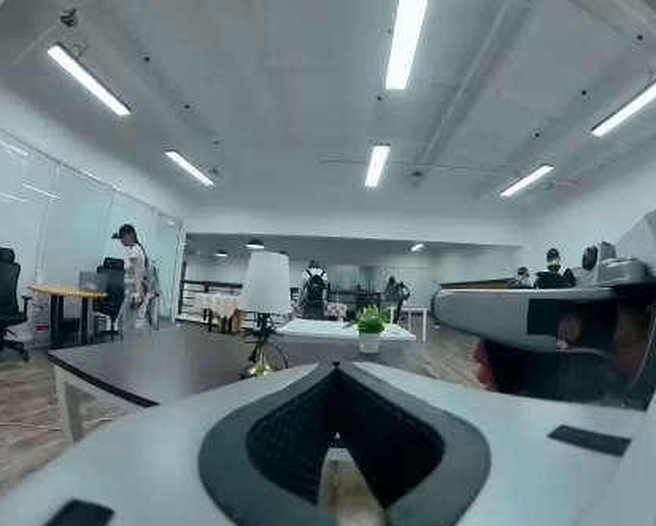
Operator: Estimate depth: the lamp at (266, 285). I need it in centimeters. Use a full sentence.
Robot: Along the camera's viewing axis, the lamp at (266, 285) is 72 centimeters out.
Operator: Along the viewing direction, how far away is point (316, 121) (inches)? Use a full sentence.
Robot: The distance between the lens and point (316, 121) is 146 inches.
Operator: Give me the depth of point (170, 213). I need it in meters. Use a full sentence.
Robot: Point (170, 213) is at a depth of 4.78 meters.
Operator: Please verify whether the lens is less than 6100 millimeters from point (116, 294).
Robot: Yes
